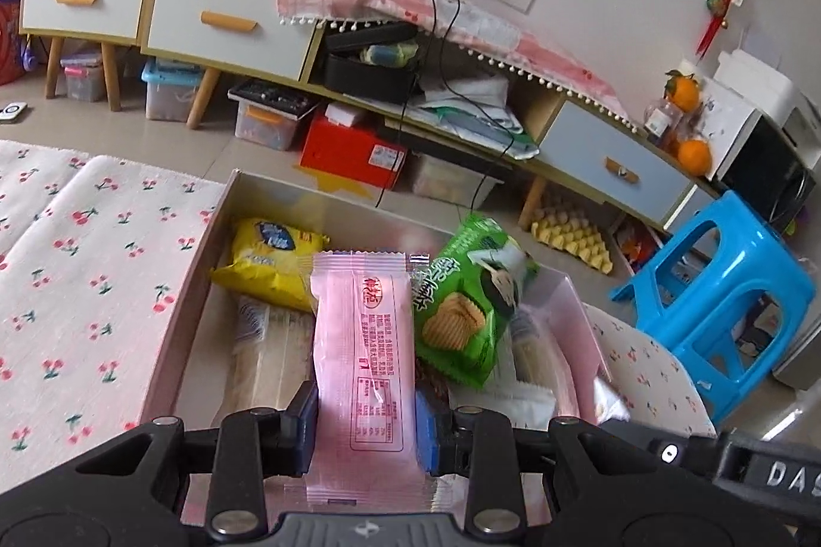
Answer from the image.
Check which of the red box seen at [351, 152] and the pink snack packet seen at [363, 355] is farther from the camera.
red box
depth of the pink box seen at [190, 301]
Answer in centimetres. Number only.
18.8
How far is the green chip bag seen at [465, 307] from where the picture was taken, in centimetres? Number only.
19.1
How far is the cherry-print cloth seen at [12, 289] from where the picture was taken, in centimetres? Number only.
18.6
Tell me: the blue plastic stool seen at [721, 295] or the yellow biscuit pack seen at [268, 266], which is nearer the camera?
yellow biscuit pack
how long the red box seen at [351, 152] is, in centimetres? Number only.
22.3
